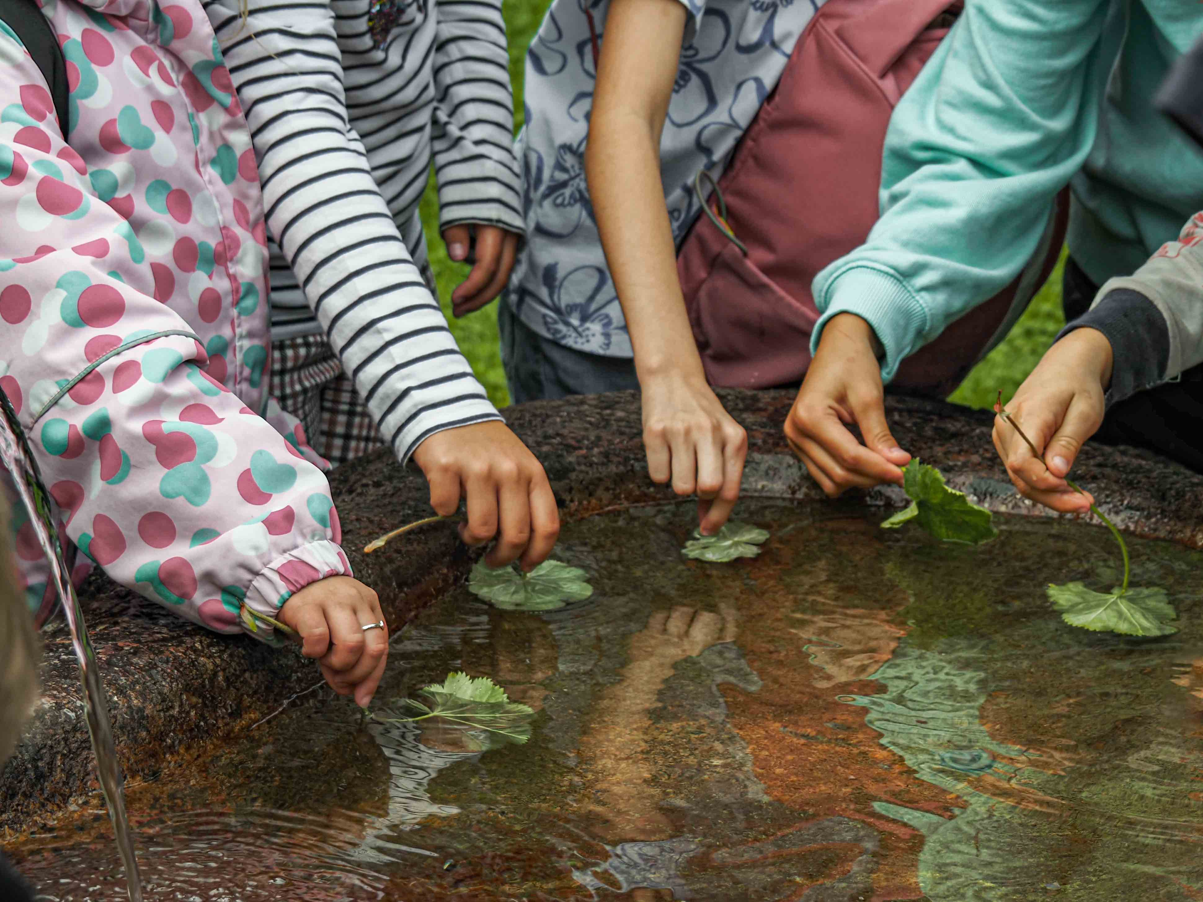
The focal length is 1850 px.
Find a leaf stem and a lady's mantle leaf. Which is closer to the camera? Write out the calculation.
Leaf stem: at (1073, 486), depth ≈ 112.6 cm
Lady's mantle leaf: at (472, 709), depth ≈ 97.5 cm
Comparison: 97.5 < 112.6
Closer: lady's mantle leaf
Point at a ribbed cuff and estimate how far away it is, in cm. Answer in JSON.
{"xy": [876, 311], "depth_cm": 123.0}
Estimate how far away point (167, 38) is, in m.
1.092
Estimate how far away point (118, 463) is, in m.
0.958
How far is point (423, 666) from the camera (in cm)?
102.6
